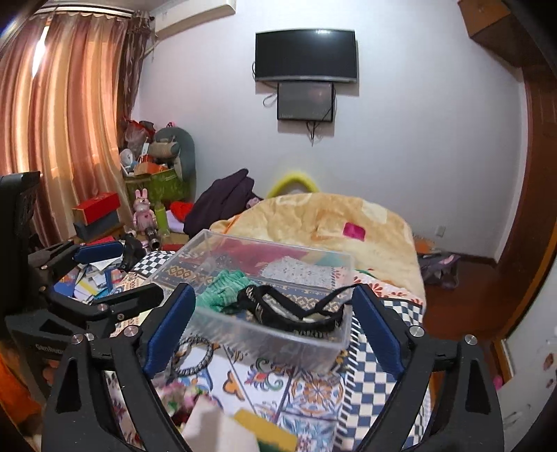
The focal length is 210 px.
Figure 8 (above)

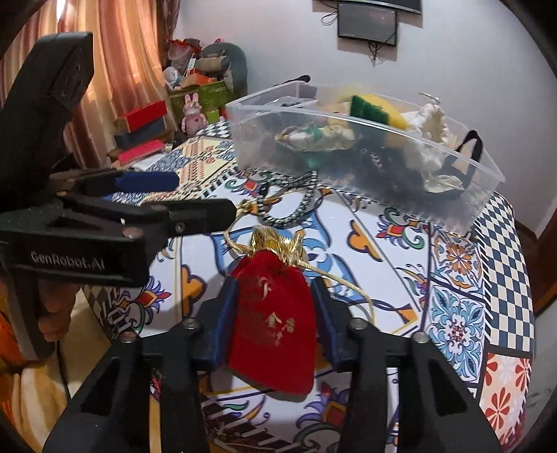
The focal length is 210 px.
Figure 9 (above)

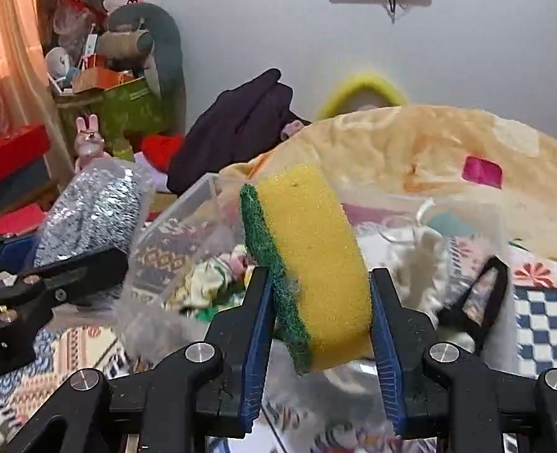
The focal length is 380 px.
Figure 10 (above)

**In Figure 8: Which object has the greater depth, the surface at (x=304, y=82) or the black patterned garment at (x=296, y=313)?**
The surface at (x=304, y=82).

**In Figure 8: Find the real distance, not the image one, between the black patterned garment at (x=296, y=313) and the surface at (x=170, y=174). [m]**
1.69 m.

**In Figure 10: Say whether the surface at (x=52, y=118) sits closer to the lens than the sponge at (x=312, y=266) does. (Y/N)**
N.

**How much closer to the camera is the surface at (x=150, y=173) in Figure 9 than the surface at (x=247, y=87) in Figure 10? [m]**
0.88 m.

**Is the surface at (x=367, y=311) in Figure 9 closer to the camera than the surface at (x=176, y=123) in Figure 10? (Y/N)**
Y.

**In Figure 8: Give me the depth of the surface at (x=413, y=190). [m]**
1.35 m.

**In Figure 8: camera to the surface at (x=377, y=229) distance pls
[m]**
0.75 m.

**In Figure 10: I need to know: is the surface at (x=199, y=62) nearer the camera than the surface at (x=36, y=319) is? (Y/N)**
N.

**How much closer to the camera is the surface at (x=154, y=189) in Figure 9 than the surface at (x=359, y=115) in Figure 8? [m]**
1.09 m.

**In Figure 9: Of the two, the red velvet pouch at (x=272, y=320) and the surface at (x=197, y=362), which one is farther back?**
The red velvet pouch at (x=272, y=320).

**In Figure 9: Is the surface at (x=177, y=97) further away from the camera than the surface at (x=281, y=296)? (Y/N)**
Y.

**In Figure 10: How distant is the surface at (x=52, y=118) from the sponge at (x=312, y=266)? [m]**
1.88 m.

